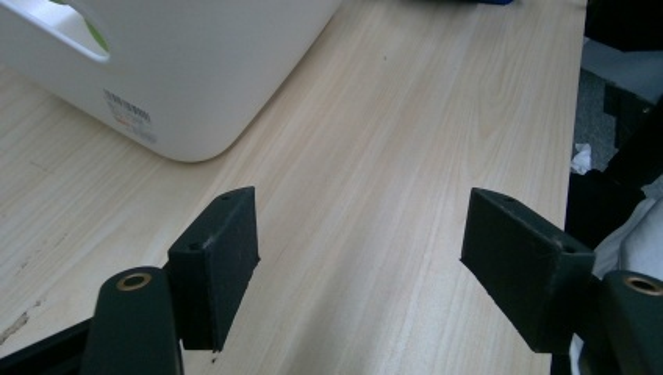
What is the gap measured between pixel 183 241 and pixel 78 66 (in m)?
0.164

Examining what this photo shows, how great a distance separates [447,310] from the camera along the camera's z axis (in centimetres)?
19.7

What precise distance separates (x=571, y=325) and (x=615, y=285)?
14 millimetres

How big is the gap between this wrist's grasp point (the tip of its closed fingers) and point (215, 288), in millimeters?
56

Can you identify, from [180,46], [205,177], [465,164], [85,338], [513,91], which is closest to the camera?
[85,338]

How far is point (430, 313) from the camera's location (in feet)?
0.641

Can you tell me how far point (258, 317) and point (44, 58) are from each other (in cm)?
18.6

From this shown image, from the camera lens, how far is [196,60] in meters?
0.163

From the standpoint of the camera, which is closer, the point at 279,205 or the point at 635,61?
the point at 279,205

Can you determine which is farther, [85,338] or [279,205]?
[279,205]

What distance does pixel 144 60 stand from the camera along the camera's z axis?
155mm

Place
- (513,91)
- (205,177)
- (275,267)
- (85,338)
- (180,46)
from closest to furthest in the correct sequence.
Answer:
(85,338) → (180,46) → (275,267) → (205,177) → (513,91)

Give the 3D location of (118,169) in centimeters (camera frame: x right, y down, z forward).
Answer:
(-14.0, -1.2, 22.1)

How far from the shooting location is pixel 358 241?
21.3 cm

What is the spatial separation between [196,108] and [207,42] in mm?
39

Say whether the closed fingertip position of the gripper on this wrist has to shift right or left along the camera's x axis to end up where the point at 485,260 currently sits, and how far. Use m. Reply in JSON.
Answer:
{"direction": "right", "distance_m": 0.034}

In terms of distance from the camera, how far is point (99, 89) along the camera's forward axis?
0.611ft

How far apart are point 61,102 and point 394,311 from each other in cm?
27.1

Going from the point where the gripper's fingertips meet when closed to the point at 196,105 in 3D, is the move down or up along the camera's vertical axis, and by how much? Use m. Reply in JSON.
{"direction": "up", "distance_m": 0.052}

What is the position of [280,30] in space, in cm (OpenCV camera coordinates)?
(-3.2, -9.9, 21.3)

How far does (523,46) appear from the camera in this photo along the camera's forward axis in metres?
0.330

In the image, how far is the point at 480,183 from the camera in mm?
244

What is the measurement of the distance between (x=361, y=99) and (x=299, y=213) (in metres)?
0.113

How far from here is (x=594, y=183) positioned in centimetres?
39.8

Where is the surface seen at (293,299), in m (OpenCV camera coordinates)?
(-0.022, 0.063, 0.192)

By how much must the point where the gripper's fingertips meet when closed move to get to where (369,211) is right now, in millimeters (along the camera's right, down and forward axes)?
(16, 8, 111)

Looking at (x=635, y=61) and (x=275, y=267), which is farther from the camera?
(x=635, y=61)
